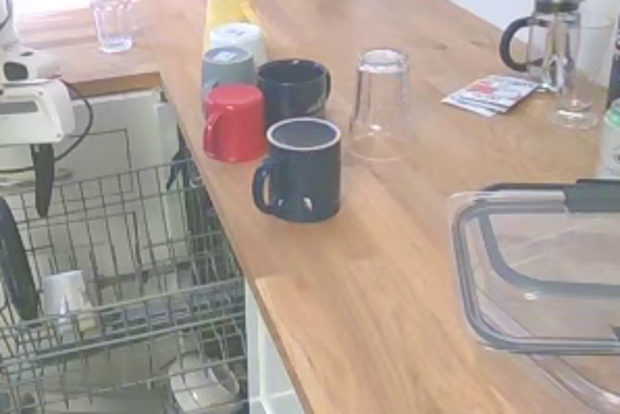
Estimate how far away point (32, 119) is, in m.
1.00
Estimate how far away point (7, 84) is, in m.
0.99
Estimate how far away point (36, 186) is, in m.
1.03
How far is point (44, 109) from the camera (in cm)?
99.0
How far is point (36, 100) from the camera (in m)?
0.99
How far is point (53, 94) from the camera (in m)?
0.99
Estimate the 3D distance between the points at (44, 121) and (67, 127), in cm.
2.9
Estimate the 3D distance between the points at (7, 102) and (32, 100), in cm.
3.6
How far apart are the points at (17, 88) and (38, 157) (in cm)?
9.3
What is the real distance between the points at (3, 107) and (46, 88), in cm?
7.3
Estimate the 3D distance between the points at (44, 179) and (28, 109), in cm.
9.6
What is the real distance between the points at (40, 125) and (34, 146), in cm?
3.4
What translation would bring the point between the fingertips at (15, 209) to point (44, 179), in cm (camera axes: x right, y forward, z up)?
4.4, -2.9, 4.1
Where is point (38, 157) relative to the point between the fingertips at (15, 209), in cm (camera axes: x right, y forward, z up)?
3.9, -4.3, 7.1
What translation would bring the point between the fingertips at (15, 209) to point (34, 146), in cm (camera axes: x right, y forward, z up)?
3.4, -4.4, 8.4
